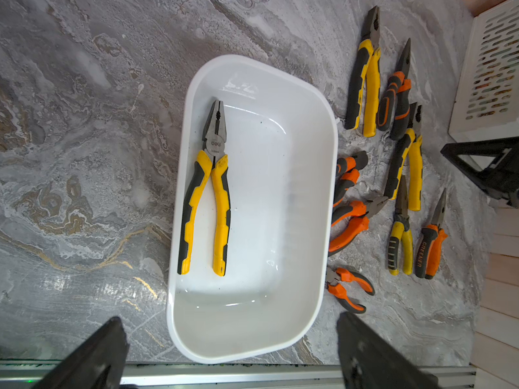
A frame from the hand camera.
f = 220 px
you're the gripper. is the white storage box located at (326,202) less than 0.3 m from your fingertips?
Yes.
